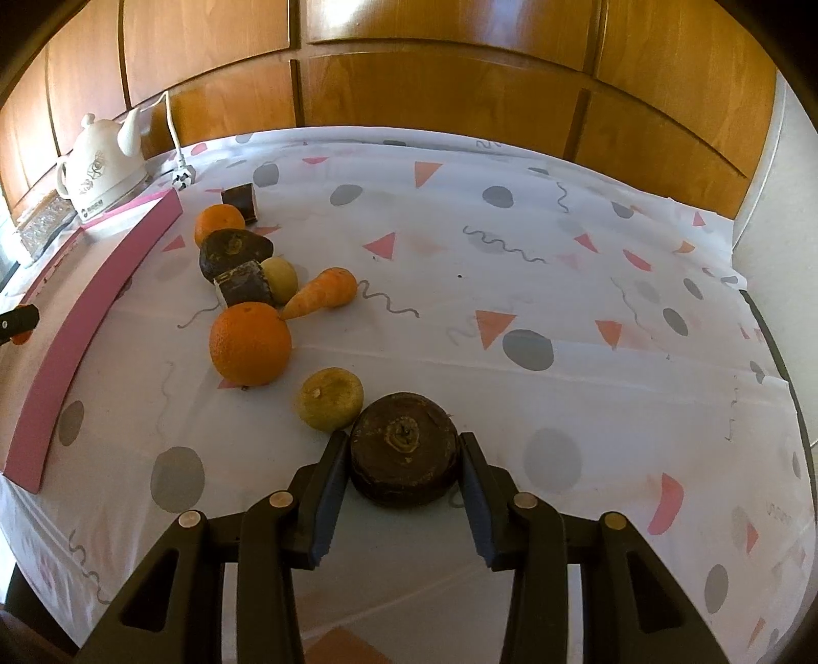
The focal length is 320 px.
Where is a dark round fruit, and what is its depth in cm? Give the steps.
Location: (404, 463)
Opposite edges: (350, 451), (458, 447)
Span in pixels = sqrt((458 - 350)^2 + (451 - 447)^2) = 108 px
Physical span ≈ 3.7 cm
Depth = focal length * physical span / span in pixels = 320 * 3.7 / 108 = 11.0 cm
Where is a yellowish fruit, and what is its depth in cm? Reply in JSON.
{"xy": [330, 399], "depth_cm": 11.7}
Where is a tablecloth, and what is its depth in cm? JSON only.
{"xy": [563, 307], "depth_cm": 18.3}
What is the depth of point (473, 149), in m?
0.334
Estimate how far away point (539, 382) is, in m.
0.148
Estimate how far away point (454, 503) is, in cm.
11.1
